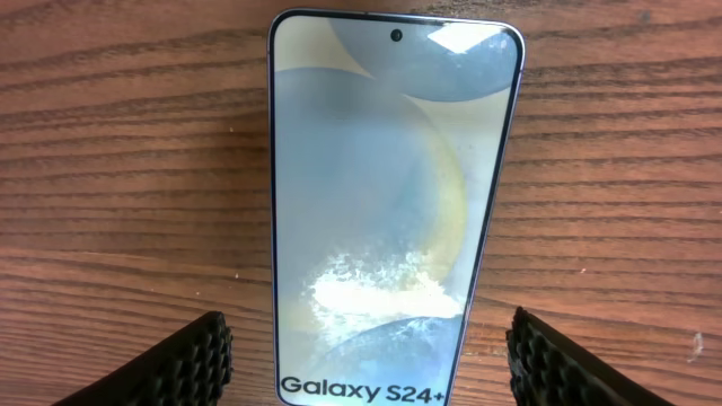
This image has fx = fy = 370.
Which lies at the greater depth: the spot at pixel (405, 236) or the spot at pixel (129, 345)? The spot at pixel (129, 345)
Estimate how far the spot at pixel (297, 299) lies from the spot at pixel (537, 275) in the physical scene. Roughly 3.6 inches
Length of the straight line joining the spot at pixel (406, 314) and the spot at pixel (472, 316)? Roughly 1.3 inches
